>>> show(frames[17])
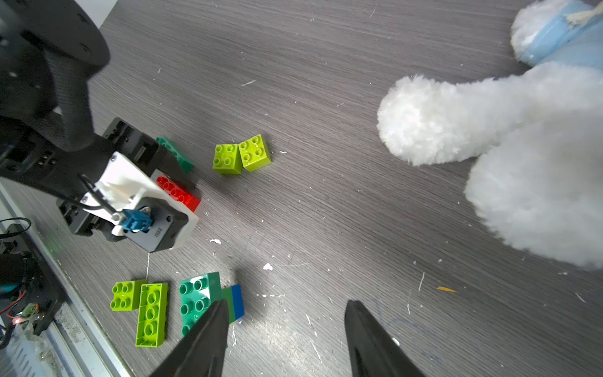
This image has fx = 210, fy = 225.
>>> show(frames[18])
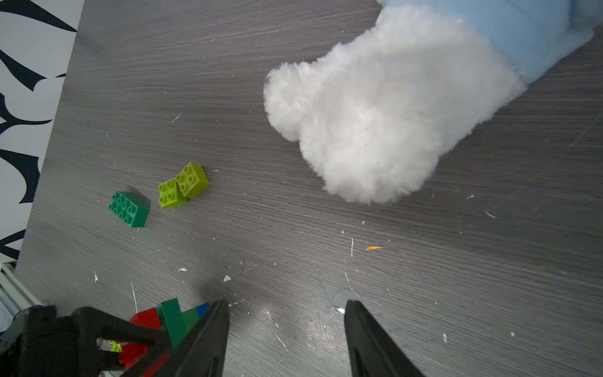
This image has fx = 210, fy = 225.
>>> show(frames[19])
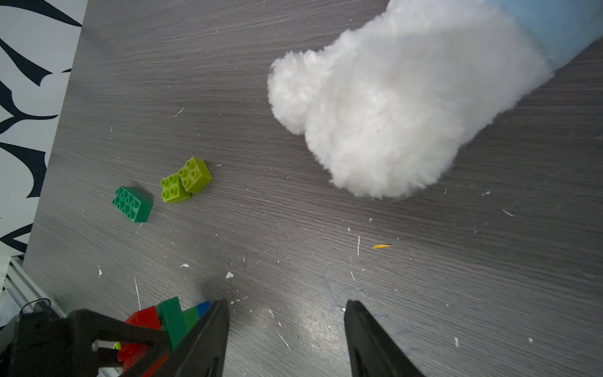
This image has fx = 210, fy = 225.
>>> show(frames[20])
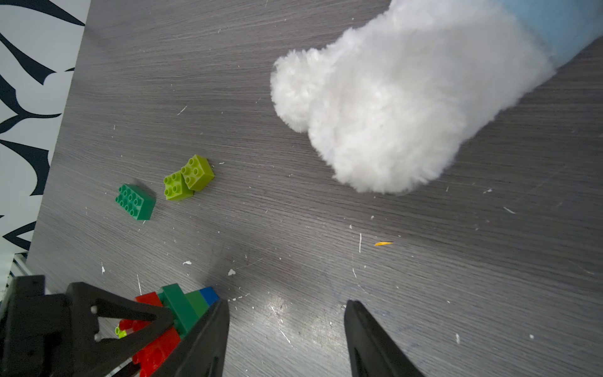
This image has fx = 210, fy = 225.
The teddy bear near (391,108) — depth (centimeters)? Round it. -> 7
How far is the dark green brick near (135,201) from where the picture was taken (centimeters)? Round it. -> 32
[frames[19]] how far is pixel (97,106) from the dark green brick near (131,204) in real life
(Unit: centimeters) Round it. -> 28
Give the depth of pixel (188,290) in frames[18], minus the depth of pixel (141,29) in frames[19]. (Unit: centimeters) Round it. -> -13
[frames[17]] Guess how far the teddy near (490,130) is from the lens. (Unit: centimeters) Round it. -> 15
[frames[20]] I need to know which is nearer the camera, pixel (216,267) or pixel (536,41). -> pixel (536,41)
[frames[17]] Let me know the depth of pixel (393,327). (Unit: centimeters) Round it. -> 19
